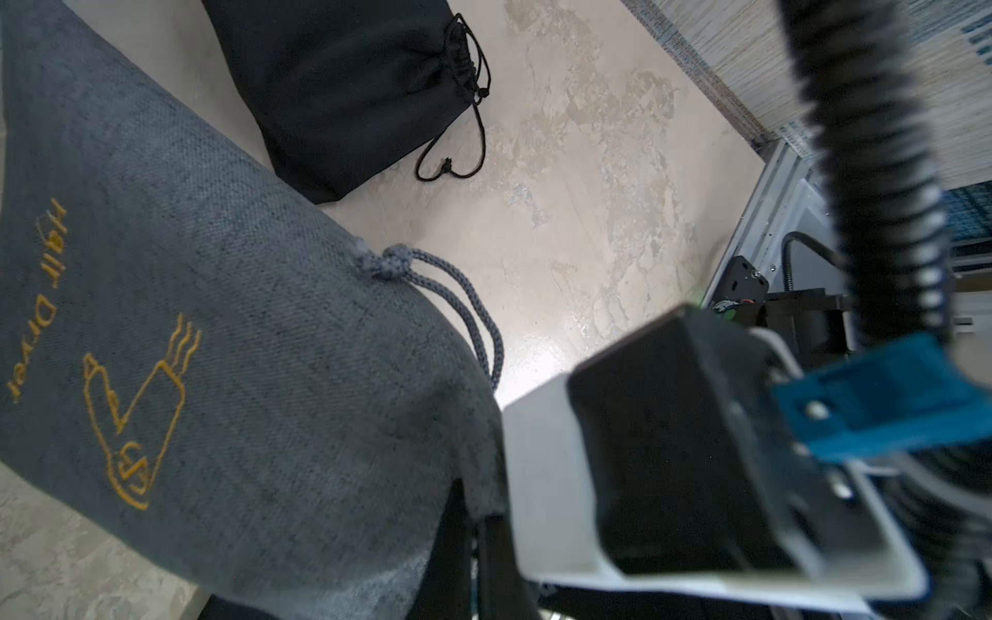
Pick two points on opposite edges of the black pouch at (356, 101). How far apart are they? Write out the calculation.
Physical size ≈ 20.4 cm
Edge pixels: (245, 101), (480, 101)
Apparent size = 480 − 245 = 235 px
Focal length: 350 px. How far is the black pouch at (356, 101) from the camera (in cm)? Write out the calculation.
Depth = focal length × physical size ÷ apparent size = 350 × 20.4 ÷ 235 = 30.4 cm
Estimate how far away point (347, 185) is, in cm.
33.6
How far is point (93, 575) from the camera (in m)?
0.277
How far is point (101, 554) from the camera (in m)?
0.279
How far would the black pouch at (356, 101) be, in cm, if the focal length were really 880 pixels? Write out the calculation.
Depth = focal length × physical size ÷ apparent size = 880 × 20.4 ÷ 235 = 76.4 cm
